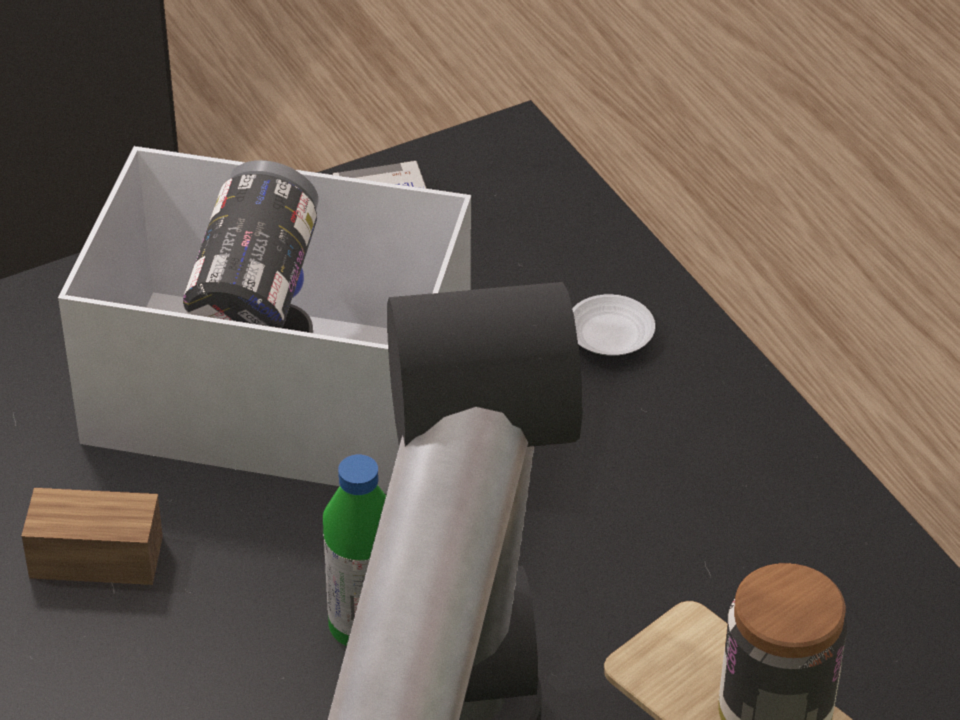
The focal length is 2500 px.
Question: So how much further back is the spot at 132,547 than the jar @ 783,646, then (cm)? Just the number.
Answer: 41

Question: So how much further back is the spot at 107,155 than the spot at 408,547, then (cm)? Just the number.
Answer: 199

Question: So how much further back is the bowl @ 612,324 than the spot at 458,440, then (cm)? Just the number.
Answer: 79

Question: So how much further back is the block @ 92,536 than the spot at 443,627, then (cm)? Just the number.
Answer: 55

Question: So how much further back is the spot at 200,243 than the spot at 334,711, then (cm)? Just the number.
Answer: 78

